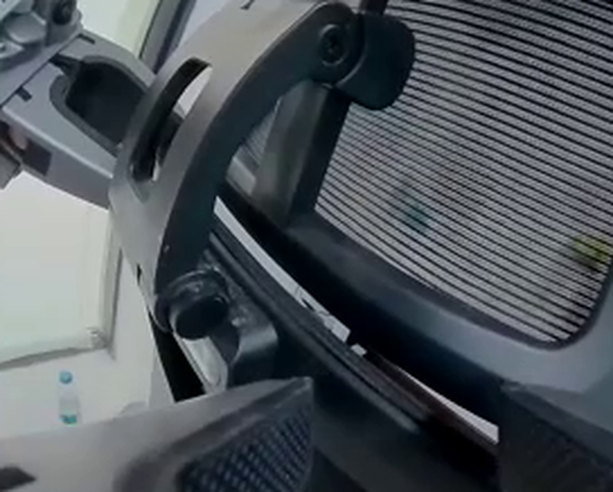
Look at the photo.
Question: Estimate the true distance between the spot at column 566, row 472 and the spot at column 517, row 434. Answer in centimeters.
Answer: ~1.9 cm

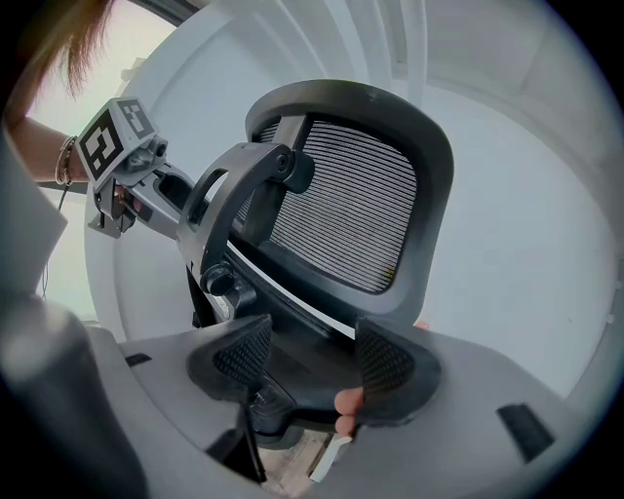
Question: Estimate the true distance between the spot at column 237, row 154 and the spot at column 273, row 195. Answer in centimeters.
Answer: ~4.5 cm

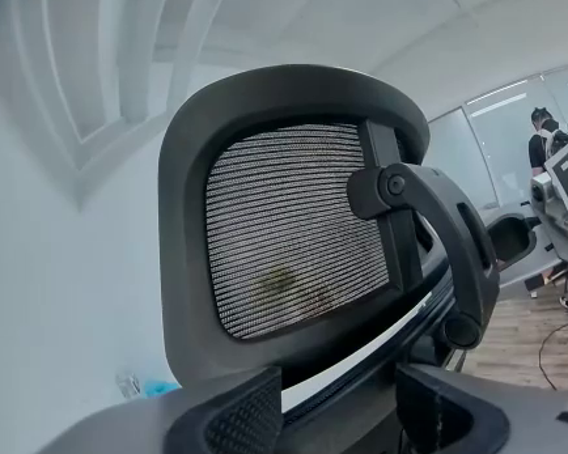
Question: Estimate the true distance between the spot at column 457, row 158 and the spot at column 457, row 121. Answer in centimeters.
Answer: ~45.4 cm

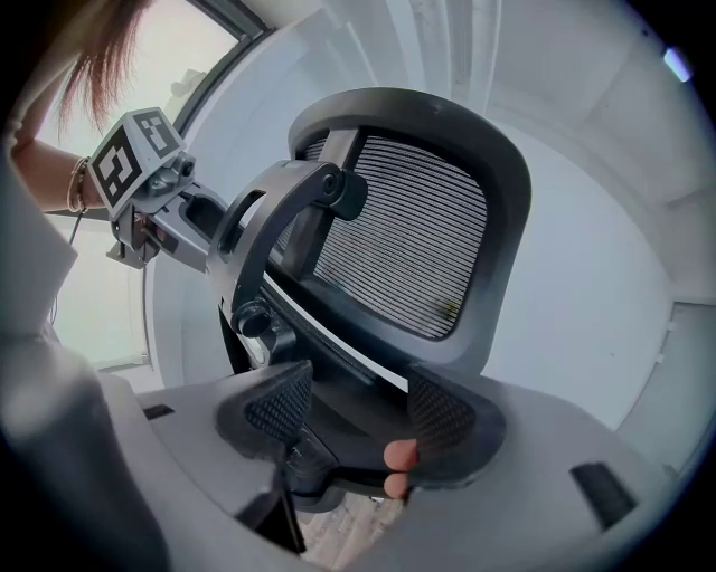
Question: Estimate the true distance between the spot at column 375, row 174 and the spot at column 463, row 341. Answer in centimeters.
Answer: ~13.7 cm

